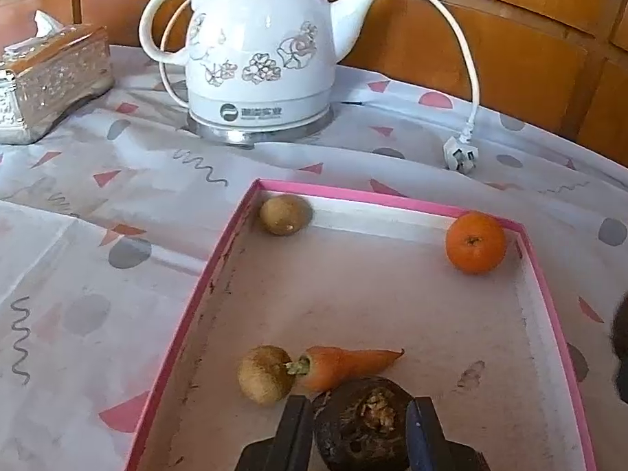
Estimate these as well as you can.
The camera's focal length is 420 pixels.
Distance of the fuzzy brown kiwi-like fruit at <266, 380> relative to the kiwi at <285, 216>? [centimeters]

12.1

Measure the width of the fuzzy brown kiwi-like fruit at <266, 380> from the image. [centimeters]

2.1

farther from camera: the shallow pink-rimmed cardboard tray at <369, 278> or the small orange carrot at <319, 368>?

shallow pink-rimmed cardboard tray

